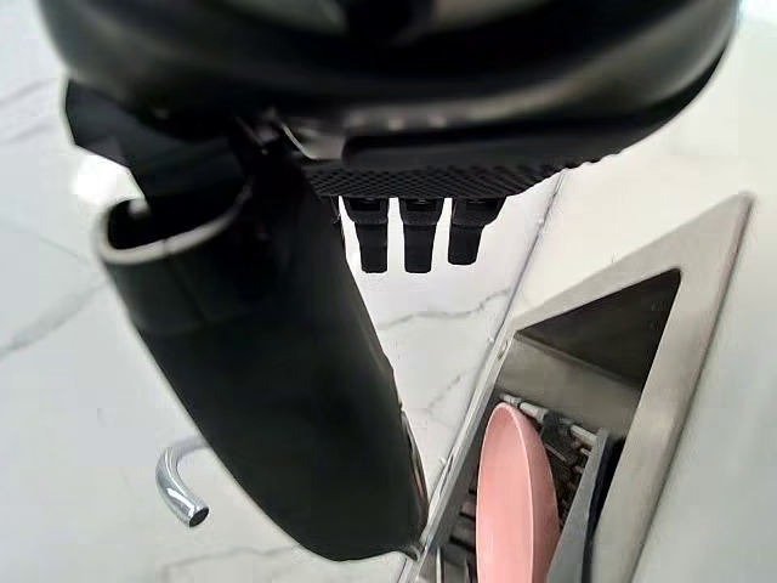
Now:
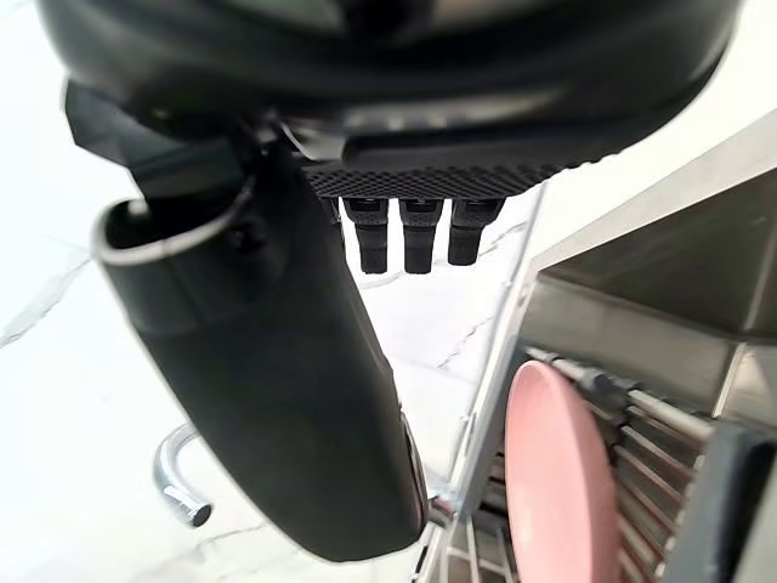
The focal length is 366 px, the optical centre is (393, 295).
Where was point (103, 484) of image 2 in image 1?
[86, 494]
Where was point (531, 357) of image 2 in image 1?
[503, 401]
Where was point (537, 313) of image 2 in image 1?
[512, 366]
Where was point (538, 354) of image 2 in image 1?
[509, 399]
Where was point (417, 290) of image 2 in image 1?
[410, 337]
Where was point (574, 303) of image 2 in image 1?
[544, 360]
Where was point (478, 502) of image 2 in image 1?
[448, 535]
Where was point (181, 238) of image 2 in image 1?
on the gripper
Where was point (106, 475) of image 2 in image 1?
[90, 486]
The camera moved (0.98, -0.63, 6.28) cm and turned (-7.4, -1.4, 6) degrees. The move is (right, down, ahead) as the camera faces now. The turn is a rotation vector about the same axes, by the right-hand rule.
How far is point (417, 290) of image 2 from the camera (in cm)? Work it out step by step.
In image 1: (410, 337)
Lens distortion: small
Corrected for the turn = (410, 337) rotated by (7.4, 1.4, -6) degrees = (421, 287)
Shift in x = 421 - 417 = 4 px, too small to triangulate
Depth by eye ≈ 54.8 cm
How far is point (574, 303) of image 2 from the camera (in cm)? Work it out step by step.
In image 1: (544, 360)
Lens distortion: small
Corrected for the turn = (544, 360) rotated by (7.4, 1.4, -6) degrees = (556, 296)
Shift in x = 556 - 574 = -18 px
Pixels from centre = 556 - 393 = 163 px
Depth = (focal length × move right - pixels from centre × move ahead) / shift = (366 × 0.98 - 163 × 6.28) / (-18) = (358.68 - 1023.64) / (-18) = -664.96 / (-18) = 36.9 cm
